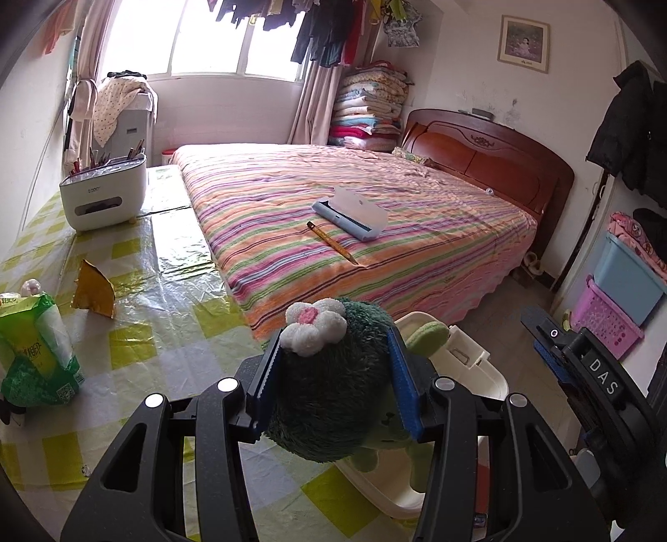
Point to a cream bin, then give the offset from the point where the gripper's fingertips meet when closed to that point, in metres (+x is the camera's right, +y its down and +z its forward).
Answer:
(480, 375), offset (0.184, 0.094, 0.139)

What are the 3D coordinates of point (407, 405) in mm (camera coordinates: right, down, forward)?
(24, 43, 73)

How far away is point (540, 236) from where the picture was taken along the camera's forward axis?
1498 mm

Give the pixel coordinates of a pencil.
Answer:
[332, 242]

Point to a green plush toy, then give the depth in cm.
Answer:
(334,384), 9.4 cm

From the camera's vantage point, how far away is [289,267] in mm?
366

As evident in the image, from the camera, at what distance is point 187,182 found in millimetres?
706

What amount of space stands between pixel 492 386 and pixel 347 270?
264 millimetres

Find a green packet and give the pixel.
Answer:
(38, 346)

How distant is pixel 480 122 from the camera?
1.696 meters

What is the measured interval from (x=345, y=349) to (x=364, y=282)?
303mm

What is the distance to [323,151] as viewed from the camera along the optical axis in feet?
4.680

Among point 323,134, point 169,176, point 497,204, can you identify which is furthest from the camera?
point 323,134

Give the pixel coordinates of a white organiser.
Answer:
[104,192]

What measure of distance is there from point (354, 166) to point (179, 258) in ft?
3.328

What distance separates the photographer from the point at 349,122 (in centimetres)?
239.4

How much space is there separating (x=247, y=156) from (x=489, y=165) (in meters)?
1.840

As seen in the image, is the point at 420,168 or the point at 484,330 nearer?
the point at 484,330

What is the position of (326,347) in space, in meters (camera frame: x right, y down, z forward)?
(-0.004, 0.030, 0.101)

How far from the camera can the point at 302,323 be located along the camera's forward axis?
0.346 ft

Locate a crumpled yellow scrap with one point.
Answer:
(95,292)

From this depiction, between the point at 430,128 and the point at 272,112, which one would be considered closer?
the point at 430,128

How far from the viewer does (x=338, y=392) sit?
9.3 cm
